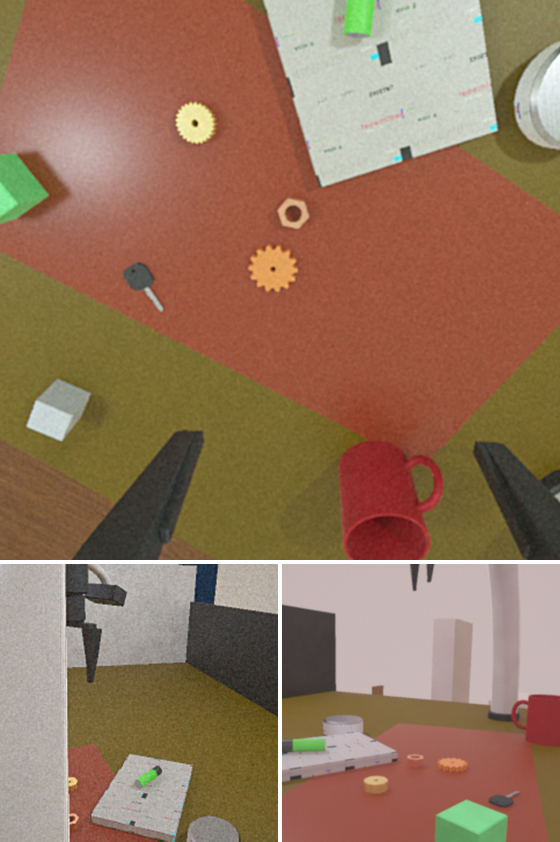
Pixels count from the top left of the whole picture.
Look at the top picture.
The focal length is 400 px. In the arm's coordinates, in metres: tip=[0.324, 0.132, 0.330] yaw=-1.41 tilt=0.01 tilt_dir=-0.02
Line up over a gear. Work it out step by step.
Gear: pixel (276, 262)
Spot straight below the gripper: (320, 220)
Error right in the image ≈ -0.042 m
Error up in the image ≈ -0.041 m
Image right, in the arm's axes = (cos(yaw), sin(yaw)) = (cos(-1.41), sin(-1.41)) = (0.160, -0.987)
Image up, in the arm's axes = (-sin(yaw), cos(yaw)) = (0.987, 0.160)
Move = error right × image right + error up × image up = -0.042 × (0.160, -0.987) + (-0.041) × (0.987, 0.160) = (-0.047, 0.035) m
Target = tip + move = (0.324, 0.132) + (-0.047, 0.035) = (0.277, 0.167) m
Distance to move = √((-0.047)² + 0.035²) = 0.059 m
Lined up to begin with (within 0.02 m)? 0.059 ≥ 0.02, so no
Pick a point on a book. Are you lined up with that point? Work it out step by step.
Book: pixel (383, 73)
Spot straight below the gripper: (320, 220)
Error right in the image ≈ 0.047 m
Error up in the image ≈ 0.126 m
Image right, in the arm's axes = (cos(yaw), sin(yaw)) = (cos(-1.41), sin(-1.41)) = (0.160, -0.987)
Image up, in the arm's axes = (-sin(yaw), cos(yaw)) = (0.987, 0.160)
Move = error right × image right + error up × image up = 0.047 × (0.160, -0.987) + 0.126 × (0.987, 0.160) = (0.132, -0.026) m
Target = tip + move = (0.324, 0.132) + (0.132, -0.026) = (0.456, 0.106) m
Distance to move = √(0.132² + (-0.026)²) = 0.135 m
Lined up (within 0.02 m)? 0.135 ≥ 0.02, so no
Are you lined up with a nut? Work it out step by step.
Nut: pixel (293, 221)
Spot straight below the gripper: (320, 220)
Error right in the image ≈ -0.025 m
Error up in the image ≈ 0.001 m
Image right, in the arm's axes = (cos(yaw), sin(yaw)) = (cos(-1.41), sin(-1.41)) = (0.160, -0.987)
Image up, in the arm's axes = (-sin(yaw), cos(yaw)) = (0.987, 0.160)
Move = error right × image right + error up × image up = -0.025 × (0.160, -0.987) + 0.001 × (0.987, 0.160) = (-0.003, 0.025) m
Target = tip + move = (0.324, 0.132) + (-0.003, 0.025) = (0.321, 0.157) m
Distance to move = √((-0.003)² + 0.025²) = 0.025 m
Lined up (within 0.02 m)? 0.025 ≥ 0.02, so no
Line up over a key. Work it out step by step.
Key: pixel (141, 281)
Spot straight below the gripper: (320, 220)
Error right in the image ≈ -0.182 m
Error up in the image ≈ -0.067 m
Image right, in the arm's axes = (cos(yaw), sin(yaw)) = (cos(-1.41), sin(-1.41)) = (0.160, -0.987)
Image up, in the arm's axes = (-sin(yaw), cos(yaw)) = (0.987, 0.160)
Move = error right × image right + error up × image up = -0.182 × (0.160, -0.987) + (-0.067) × (0.987, 0.160) = (-0.095, 0.169) m
Target = tip + move = (0.324, 0.132) + (-0.095, 0.169) = (0.229, 0.301) m
Distance to move = √((-0.095)² + 0.169²) = 0.194 m
Lined up to begin with (within 0.02 m)? 0.194 ≥ 0.02, so no
